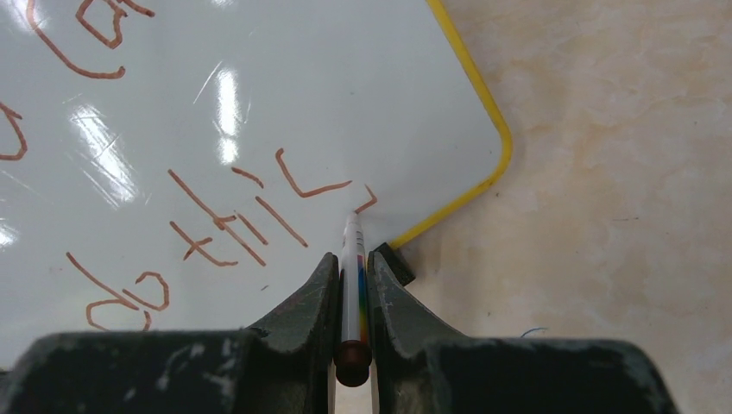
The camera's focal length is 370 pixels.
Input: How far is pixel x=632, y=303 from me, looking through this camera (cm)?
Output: 19 cm.
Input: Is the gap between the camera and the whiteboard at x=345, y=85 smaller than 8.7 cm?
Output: No.
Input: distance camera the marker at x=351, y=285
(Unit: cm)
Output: 12 cm.
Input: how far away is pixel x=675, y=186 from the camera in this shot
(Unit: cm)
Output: 20 cm.
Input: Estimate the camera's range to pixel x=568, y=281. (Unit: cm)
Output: 21 cm.
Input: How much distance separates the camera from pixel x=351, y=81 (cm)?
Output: 19 cm.
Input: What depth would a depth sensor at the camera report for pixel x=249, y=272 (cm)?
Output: 23 cm.
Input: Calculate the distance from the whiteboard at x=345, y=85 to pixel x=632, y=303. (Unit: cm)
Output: 19 cm.
